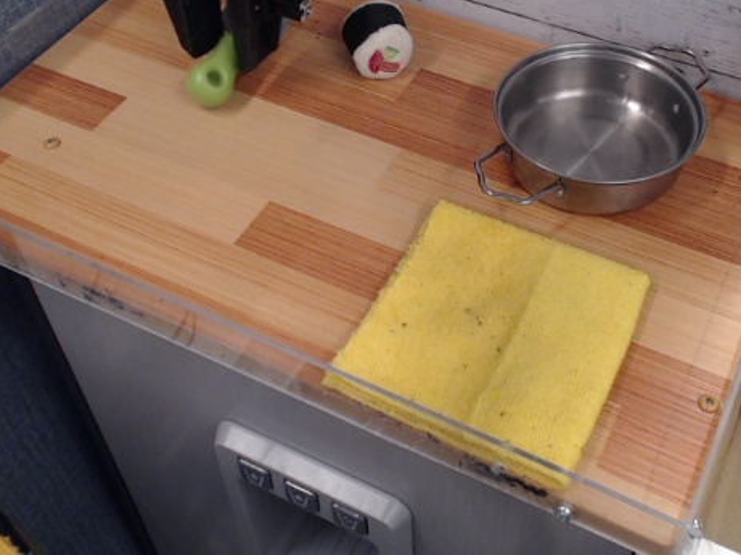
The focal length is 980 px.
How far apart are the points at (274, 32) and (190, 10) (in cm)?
4.4
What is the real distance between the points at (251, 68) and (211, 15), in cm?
4.5
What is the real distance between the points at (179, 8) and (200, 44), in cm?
2.8
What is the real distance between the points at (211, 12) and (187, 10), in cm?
2.1
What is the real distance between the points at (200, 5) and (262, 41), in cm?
4.0
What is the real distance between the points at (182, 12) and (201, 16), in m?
0.017
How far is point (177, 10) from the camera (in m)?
0.503
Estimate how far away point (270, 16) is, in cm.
49.1
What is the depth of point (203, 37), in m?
0.525
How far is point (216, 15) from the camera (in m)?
0.530
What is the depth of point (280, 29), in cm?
51.0
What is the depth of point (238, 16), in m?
0.484
